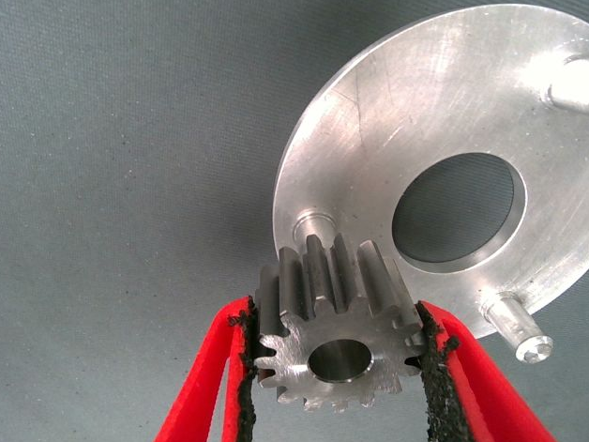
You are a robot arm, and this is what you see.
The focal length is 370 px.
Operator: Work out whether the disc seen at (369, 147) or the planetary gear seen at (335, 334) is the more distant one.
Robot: the disc
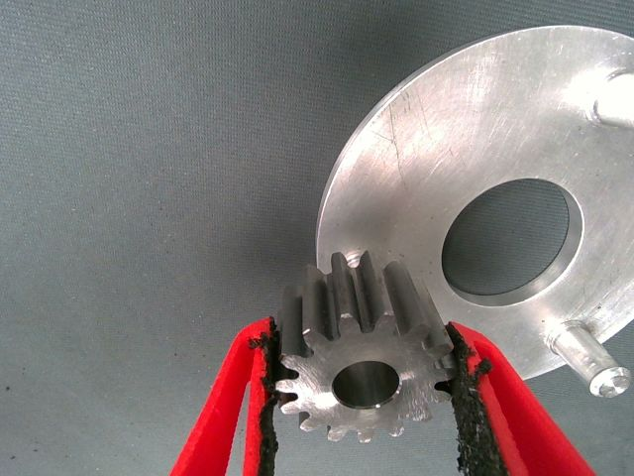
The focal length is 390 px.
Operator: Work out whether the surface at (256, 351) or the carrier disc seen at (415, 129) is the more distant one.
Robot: the carrier disc seen at (415, 129)
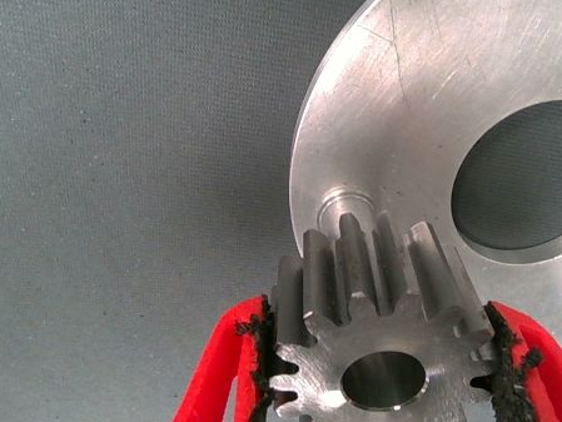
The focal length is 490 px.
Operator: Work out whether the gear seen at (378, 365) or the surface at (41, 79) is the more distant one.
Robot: the surface at (41, 79)
